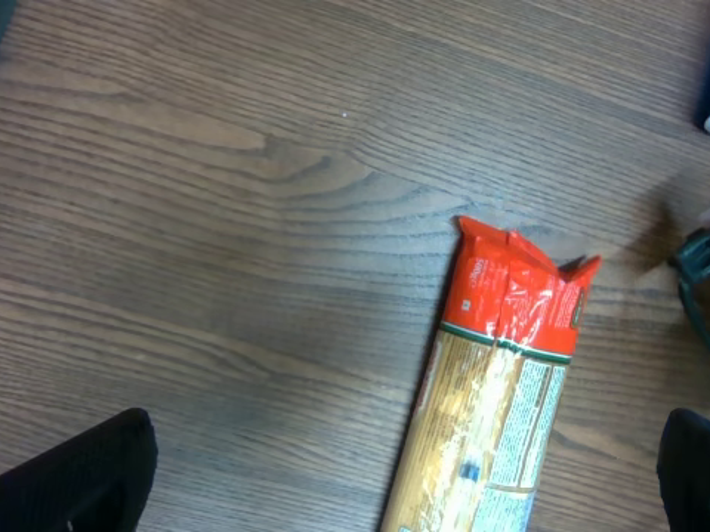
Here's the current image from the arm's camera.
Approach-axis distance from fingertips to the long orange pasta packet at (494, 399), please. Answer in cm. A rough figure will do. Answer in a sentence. The fingertips would come level with the long orange pasta packet at (494, 399) after a forward move of 14 centimeters.
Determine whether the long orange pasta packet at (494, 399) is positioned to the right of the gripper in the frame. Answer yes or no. yes
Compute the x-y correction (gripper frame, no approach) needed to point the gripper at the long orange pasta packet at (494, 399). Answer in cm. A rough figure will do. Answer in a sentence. To center the long orange pasta packet at (494, 399) on the tool axis, the gripper moves 5 centimeters to the right and 12 centimeters down.
